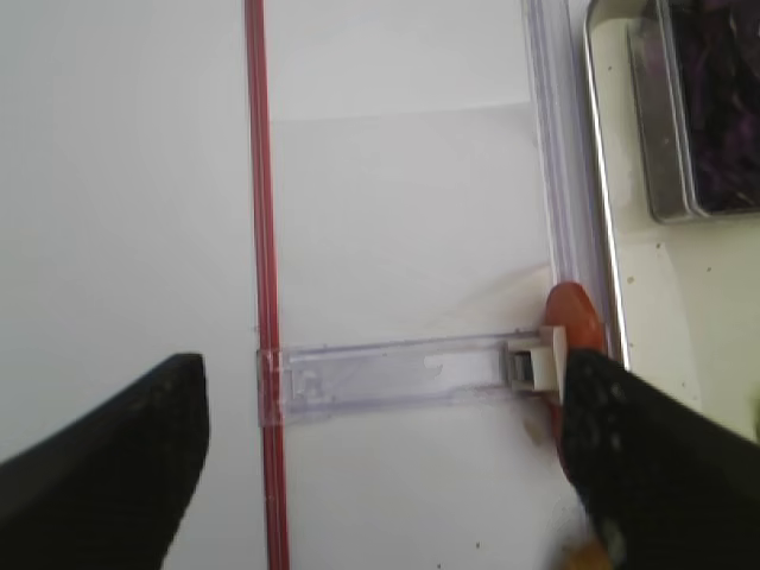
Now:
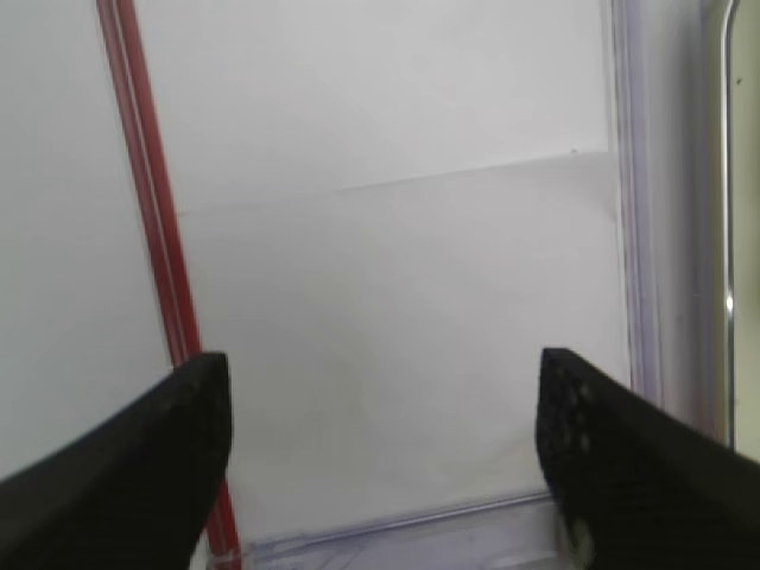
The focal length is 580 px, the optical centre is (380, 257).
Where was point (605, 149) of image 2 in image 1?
[527, 101]
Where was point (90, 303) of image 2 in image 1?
[209, 171]
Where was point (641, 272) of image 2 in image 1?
[557, 181]
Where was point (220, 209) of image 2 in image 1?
[292, 122]
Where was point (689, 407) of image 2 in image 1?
[597, 278]
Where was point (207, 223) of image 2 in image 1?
[284, 129]
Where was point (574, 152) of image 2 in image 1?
[509, 104]
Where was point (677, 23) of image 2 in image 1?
[569, 35]
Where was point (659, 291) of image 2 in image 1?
[570, 195]
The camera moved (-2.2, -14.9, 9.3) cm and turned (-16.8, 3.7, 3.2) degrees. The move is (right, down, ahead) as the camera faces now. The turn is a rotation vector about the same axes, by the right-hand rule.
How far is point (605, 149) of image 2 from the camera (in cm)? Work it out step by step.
Same point in image 1: (527, 101)
Lens distortion: small
With the camera's turn undone = (527, 101) rotated by (16.8, -3.7, -3.2) degrees = (490, -108)
Parallax in y = -108 - 149 = -257 px
Pixels from centre = -108 - 257 = -365 px
Depth = (focal length * move down - pixels from centre * move ahead) / parallax = (580 * (-14.9) - (-365) * 9.3) / (-257) = (-8642 - (-3394.5)) / (-257) = -5247.5 / (-257) = 20.4 cm
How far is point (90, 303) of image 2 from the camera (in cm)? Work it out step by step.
Same point in image 1: (209, 171)
Lens distortion: small
With the camera's turn undone = (209, 171) rotated by (16.8, -3.7, -3.2) degrees = (139, -8)
Parallax in y = -8 - 303 = -311 px
Pixels from centre = -8 - 257 = -265 px
Depth = (focal length * move down - pixels from centre * move ahead) / parallax = (580 * (-14.9) - (-265) * 9.3) / (-311) = (-8642 - (-2464.5)) / (-311) = -6177.5 / (-311) = 19.9 cm
